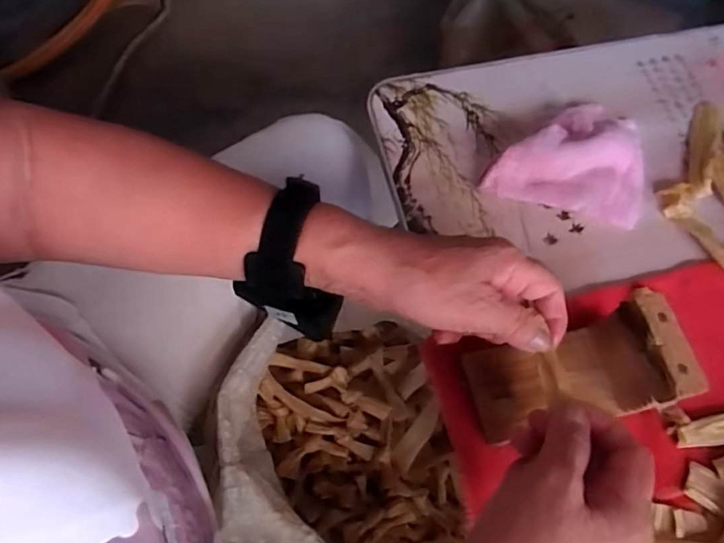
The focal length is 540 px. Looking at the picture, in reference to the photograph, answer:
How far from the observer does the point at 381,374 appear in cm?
61.0

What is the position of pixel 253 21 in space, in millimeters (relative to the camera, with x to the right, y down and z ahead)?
(-228, -527, 1136)

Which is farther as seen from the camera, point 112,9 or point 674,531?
point 112,9

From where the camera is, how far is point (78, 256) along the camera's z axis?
1.002 ft

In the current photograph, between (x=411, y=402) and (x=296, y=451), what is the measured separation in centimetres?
14.7

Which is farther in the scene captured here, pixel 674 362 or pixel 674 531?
pixel 674 531

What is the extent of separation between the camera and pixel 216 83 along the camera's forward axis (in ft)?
3.51

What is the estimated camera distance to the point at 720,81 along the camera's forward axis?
19.34 inches

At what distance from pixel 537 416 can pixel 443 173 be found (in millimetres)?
216

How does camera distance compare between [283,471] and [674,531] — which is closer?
[674,531]

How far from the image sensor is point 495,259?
0.30 m

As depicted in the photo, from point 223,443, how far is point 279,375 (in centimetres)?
17.9

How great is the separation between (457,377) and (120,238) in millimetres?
230

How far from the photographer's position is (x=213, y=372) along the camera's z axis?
1.520 feet

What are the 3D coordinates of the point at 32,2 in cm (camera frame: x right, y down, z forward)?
(-58.9, -48.1, 95.6)

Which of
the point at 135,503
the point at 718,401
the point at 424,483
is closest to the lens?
the point at 135,503

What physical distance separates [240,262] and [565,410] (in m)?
0.20

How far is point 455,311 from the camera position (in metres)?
0.29

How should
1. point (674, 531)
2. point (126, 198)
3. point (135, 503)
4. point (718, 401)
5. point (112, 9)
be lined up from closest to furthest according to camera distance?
point (135, 503)
point (126, 198)
point (674, 531)
point (718, 401)
point (112, 9)

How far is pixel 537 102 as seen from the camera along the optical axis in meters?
0.48

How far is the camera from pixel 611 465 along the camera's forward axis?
0.27 metres

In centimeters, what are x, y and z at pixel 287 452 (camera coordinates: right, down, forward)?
(-8.1, 19.7, 57.7)

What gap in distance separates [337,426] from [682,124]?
0.43 m
